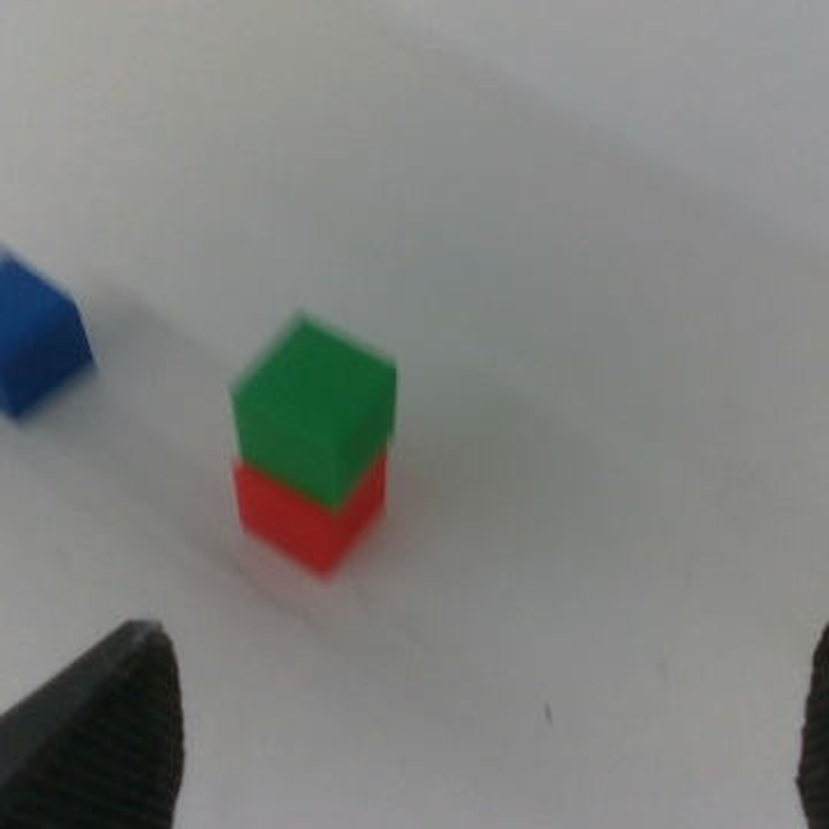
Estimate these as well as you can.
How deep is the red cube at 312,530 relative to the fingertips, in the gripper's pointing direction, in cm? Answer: about 30.6 cm
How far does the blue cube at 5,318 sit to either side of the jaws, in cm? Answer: 20.6 cm left
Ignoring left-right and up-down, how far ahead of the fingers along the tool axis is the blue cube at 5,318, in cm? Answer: about 36.1 cm
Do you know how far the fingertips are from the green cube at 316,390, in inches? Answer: about 11.5 in
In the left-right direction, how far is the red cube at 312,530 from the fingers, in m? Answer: 0.062 m left
